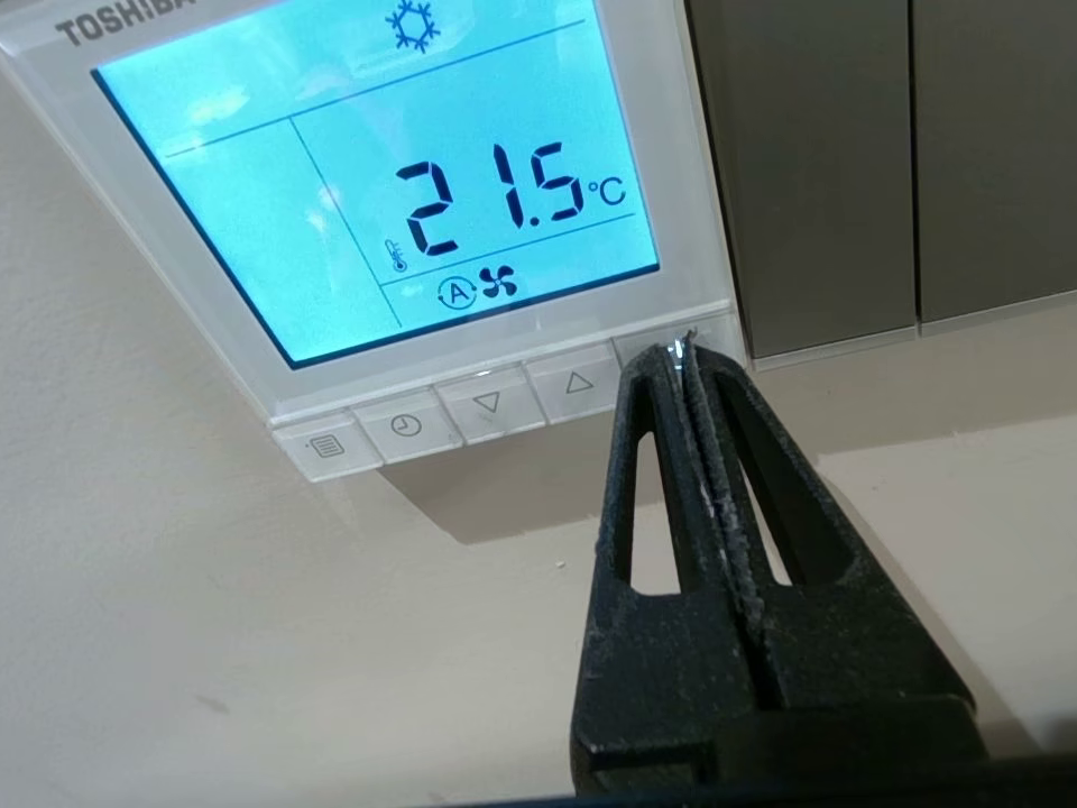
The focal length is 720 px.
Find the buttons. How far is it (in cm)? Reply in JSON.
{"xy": [486, 401], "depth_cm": 12.1}
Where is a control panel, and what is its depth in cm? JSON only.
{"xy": [689, 170], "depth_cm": 9.8}
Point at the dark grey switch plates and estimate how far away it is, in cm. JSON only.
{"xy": [999, 157], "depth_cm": 10.1}
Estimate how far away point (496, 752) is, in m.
0.226
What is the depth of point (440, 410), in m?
0.122
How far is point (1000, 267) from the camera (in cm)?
11.1
